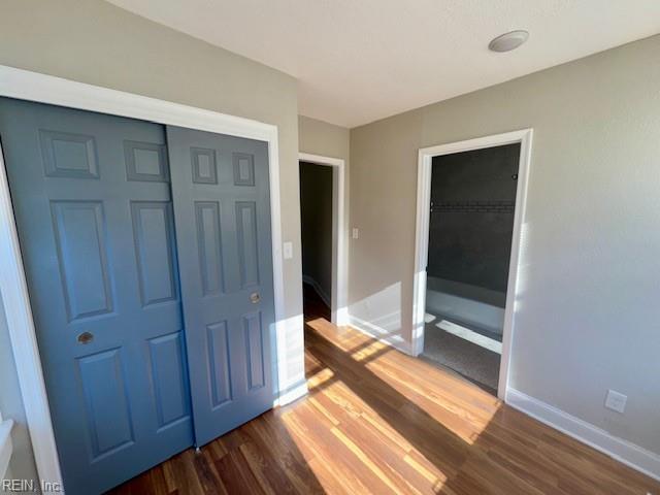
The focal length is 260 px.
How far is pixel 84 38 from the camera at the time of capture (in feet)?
3.84

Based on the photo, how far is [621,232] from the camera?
1560mm

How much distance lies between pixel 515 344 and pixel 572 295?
0.55 m

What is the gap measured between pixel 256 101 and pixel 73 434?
2.06 m

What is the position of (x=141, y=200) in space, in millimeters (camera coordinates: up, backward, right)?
(246, -1383, -986)

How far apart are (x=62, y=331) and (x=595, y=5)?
2851 mm

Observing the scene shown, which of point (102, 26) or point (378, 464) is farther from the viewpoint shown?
point (378, 464)

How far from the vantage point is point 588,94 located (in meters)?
1.60

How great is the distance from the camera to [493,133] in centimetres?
201

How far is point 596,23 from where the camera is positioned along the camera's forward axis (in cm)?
130

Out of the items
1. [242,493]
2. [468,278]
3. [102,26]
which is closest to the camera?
[102,26]

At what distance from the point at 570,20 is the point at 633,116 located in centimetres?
68

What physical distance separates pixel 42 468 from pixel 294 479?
47.3 inches

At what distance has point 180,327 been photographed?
158 centimetres

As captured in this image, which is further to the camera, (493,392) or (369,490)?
(493,392)

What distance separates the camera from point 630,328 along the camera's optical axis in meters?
1.57

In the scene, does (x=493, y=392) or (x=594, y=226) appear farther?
(x=493, y=392)

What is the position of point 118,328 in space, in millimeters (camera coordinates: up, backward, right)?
(-420, -1370, -1101)

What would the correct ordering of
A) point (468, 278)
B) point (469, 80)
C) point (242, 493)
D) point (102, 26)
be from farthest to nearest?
point (468, 278) → point (469, 80) → point (242, 493) → point (102, 26)

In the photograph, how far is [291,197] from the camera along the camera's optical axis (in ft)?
6.36

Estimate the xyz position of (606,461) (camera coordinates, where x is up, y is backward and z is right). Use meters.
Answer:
(-1.32, -1.63, 1.71)

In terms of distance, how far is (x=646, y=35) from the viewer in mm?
1394

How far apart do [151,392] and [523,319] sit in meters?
2.54
